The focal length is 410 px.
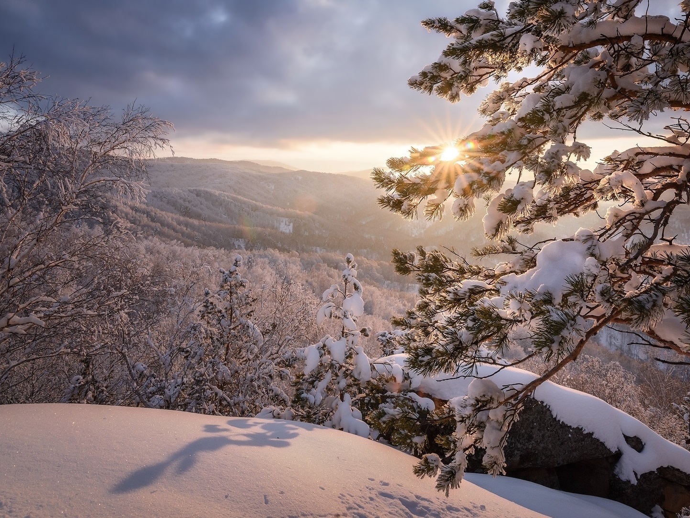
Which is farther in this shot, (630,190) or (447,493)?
(630,190)

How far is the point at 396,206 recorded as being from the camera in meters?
3.78

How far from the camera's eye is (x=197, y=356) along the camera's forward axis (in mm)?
10826

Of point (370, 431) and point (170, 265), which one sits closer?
point (370, 431)

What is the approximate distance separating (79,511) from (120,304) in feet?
28.4

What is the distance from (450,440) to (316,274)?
7584cm

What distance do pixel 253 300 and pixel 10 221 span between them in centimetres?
501

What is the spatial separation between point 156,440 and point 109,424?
0.65m

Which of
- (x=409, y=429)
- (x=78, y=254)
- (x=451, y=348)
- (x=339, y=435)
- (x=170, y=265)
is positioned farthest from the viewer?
(x=170, y=265)

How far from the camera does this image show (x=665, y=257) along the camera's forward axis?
309cm

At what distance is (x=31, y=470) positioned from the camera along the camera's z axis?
3.12m

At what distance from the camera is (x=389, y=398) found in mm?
7887

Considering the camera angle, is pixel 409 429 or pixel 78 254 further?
pixel 78 254

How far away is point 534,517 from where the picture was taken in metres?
3.92

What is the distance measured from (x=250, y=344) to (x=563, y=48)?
33.4ft

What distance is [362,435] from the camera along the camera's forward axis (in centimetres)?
690

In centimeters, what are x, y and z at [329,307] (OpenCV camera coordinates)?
(-26, 92, 800)

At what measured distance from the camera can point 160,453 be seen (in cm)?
358

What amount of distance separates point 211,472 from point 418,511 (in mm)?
1692

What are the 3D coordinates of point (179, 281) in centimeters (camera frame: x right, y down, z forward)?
(-571, 80, 1528)

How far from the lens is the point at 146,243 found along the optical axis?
170 feet

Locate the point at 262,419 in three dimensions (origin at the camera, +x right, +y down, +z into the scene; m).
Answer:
(-1.08, 2.17, 5.75)

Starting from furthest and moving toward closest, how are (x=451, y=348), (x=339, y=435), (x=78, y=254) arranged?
(x=78, y=254)
(x=339, y=435)
(x=451, y=348)
